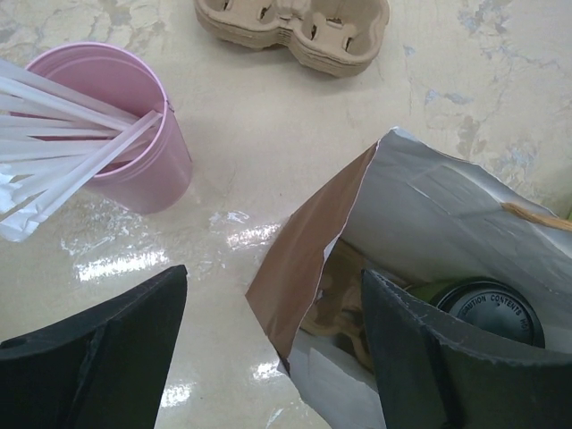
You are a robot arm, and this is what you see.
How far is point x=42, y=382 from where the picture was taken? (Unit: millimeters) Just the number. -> 61
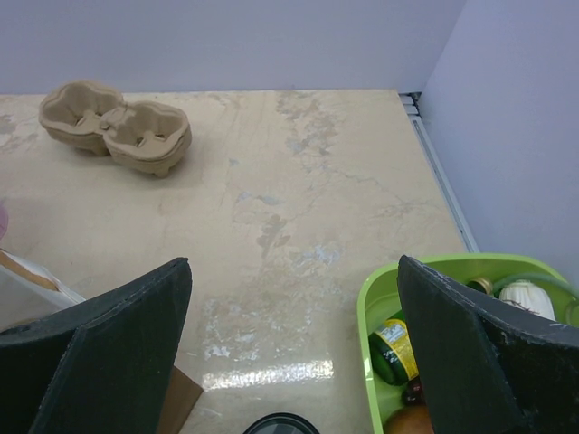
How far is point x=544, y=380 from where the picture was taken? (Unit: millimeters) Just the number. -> 61
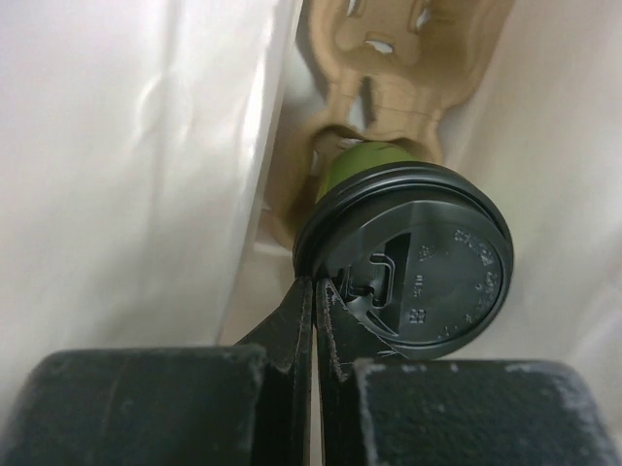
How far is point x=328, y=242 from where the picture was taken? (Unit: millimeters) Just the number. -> 141
